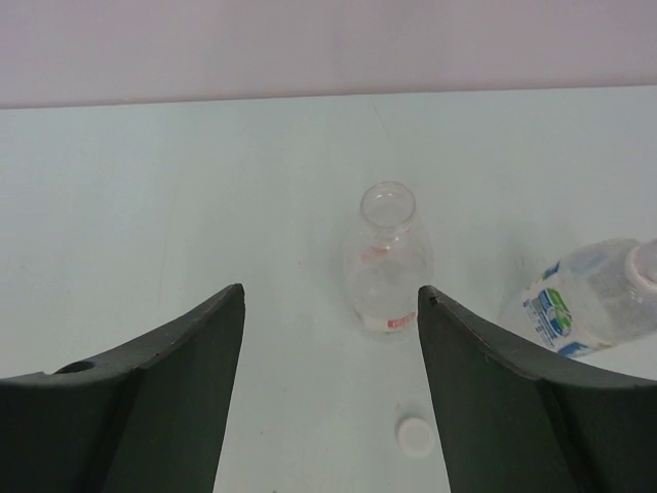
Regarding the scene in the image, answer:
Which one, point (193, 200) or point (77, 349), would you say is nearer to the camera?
point (77, 349)

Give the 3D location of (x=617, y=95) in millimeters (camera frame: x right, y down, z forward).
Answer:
(351, -190, 489)

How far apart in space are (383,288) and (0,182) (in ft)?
1.773

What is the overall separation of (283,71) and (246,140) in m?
0.098

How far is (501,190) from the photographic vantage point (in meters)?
0.452

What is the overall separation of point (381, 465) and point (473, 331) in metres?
0.310

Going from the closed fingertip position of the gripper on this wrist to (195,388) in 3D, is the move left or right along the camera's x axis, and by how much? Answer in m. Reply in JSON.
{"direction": "left", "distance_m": 0.032}

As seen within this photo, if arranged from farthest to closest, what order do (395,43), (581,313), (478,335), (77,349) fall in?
1. (395,43)
2. (77,349)
3. (581,313)
4. (478,335)

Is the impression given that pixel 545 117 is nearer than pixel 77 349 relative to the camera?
No

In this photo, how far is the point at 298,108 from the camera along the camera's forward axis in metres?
0.522

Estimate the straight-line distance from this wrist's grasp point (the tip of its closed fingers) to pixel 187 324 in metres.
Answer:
0.059

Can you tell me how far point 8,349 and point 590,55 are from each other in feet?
2.420

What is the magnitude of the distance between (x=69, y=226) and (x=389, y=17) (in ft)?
1.465

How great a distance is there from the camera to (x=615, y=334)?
0.256 meters

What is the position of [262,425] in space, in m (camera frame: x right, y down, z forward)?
(-0.067, 0.166, 0.376)

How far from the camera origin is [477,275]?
1.361 ft

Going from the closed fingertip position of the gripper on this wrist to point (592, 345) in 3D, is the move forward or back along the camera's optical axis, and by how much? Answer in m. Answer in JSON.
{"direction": "forward", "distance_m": 0.122}

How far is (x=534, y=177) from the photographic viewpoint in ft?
1.491

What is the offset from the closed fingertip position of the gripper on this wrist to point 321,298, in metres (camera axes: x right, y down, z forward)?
(-0.011, 0.034, 0.270)

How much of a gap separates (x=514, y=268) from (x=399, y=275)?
0.212m

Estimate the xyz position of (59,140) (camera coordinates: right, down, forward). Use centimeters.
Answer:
(-37.2, -14.8, 53.8)

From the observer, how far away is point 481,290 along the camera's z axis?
408mm

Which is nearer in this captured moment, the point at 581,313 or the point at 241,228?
the point at 581,313

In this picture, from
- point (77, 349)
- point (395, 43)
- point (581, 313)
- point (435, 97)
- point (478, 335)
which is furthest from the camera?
point (435, 97)

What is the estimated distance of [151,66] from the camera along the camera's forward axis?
1.652 feet

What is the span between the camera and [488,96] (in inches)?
19.85

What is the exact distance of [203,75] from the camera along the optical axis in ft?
1.688
